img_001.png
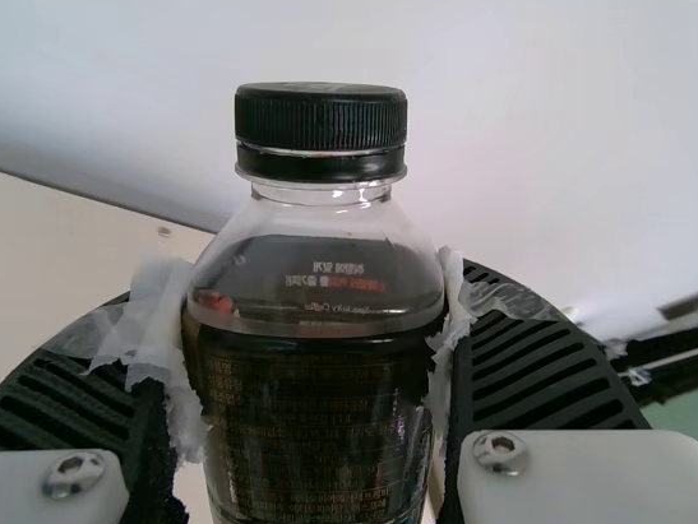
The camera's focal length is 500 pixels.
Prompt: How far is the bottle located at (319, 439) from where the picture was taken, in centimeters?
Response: 9.6 cm

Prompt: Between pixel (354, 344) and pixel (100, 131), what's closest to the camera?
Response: pixel (354, 344)

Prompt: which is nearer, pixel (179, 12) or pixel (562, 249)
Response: pixel (179, 12)

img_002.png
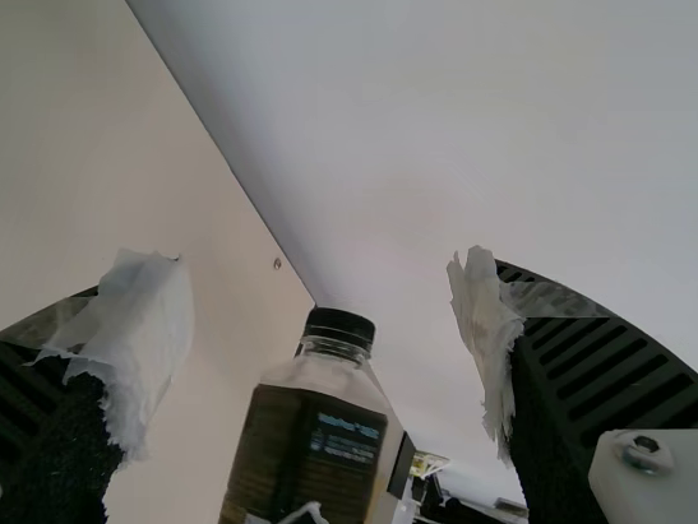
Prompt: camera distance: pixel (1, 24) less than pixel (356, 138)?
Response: yes

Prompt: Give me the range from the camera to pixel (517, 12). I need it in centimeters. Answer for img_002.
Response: 32.1 cm

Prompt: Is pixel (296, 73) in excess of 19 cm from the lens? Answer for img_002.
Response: yes

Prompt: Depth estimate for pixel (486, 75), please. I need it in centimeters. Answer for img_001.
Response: 60.9 cm

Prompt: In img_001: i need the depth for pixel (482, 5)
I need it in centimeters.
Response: 52.6 cm

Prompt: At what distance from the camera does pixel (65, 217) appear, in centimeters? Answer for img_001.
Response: 53.7 cm

